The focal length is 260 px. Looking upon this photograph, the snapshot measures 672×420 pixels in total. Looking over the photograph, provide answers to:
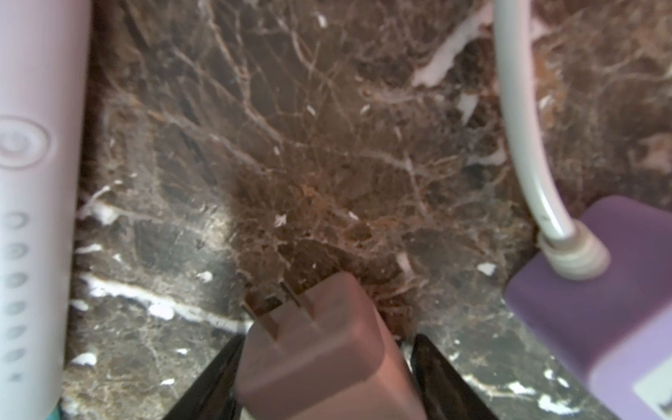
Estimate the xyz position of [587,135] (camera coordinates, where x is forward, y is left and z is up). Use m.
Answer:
(0.080, -0.074, 0.021)

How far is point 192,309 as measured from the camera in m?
0.090

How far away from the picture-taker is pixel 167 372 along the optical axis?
0.099 m

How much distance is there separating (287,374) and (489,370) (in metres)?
0.088

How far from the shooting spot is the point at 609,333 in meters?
0.069

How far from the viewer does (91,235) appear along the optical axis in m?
0.078

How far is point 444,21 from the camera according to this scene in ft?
0.219

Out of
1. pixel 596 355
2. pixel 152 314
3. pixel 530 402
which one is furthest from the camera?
pixel 530 402

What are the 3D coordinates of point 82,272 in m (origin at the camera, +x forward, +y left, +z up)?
(0.082, 0.081, -0.019)

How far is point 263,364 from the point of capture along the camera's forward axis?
0.230ft

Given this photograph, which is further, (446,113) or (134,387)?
(134,387)

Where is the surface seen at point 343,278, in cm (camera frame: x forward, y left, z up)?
(8.4, -0.2, -2.0)

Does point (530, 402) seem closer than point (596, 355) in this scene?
No

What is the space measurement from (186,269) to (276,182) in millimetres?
41

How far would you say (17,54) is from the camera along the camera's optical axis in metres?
0.046

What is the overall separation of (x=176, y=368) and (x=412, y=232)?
0.097 m

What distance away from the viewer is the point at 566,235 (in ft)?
0.245

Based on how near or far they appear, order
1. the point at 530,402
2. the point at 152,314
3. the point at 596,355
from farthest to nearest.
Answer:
the point at 530,402 → the point at 152,314 → the point at 596,355

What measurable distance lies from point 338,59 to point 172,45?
0.042 m

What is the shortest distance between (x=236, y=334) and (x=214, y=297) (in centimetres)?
1.6

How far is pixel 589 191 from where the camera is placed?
3.41 inches

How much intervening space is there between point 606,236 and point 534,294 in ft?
0.080

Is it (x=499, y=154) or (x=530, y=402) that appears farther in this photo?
(x=530, y=402)
